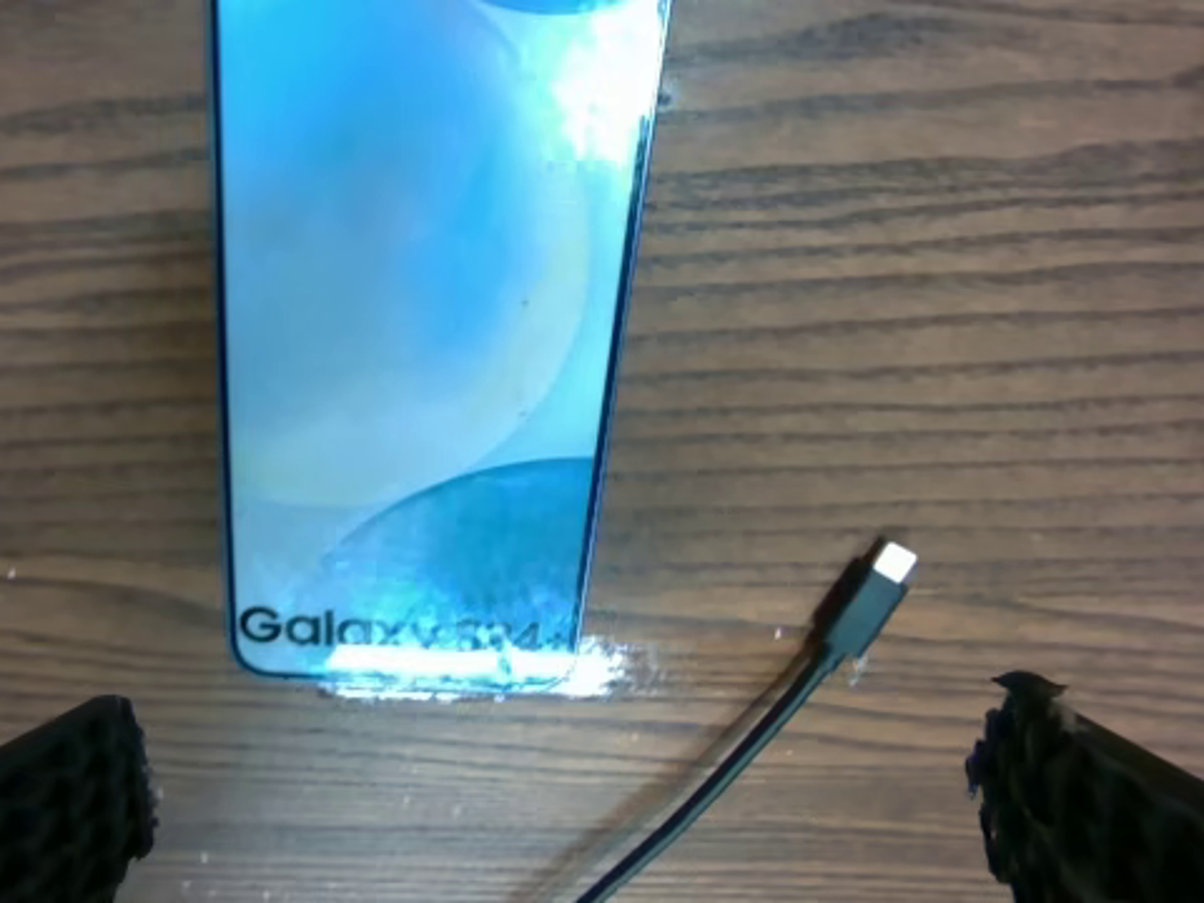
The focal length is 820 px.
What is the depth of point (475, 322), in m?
0.151
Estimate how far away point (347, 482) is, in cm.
16.1
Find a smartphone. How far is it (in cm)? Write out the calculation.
Pixel: (432, 124)
Endpoints: (221, 346), (618, 346)
Span in the image = 618 - 221 = 397 px
Actual span ≈ 7.3 cm
Distance from the camera = focal length * actual span / span in the image = 820 * 7.3 / 397 = 15.1 cm
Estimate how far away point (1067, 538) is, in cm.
19.0
